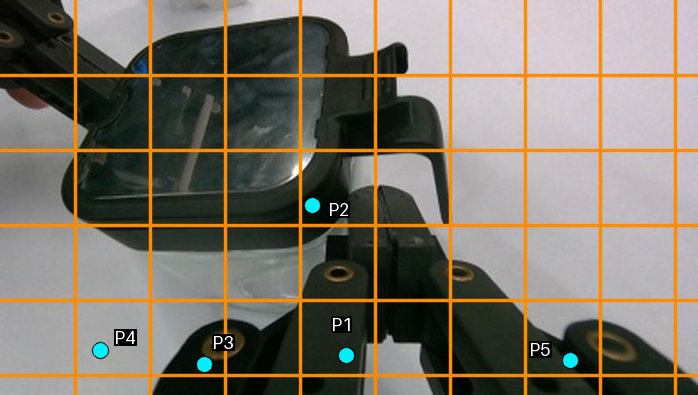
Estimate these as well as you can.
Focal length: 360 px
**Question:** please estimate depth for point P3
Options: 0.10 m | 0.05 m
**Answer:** 0.05 m

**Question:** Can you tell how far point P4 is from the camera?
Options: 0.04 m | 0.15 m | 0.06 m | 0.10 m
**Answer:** 0.15 m

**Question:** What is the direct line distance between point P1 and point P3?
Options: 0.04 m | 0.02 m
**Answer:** 0.02 m

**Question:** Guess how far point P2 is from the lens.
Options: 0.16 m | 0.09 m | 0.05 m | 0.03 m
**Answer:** 0.09 m

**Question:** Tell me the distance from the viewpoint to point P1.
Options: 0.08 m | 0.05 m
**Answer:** 0.05 m

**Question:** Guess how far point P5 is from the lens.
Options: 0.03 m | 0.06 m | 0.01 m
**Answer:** 0.06 m

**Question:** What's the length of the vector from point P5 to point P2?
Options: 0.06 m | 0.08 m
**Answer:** 0.06 m

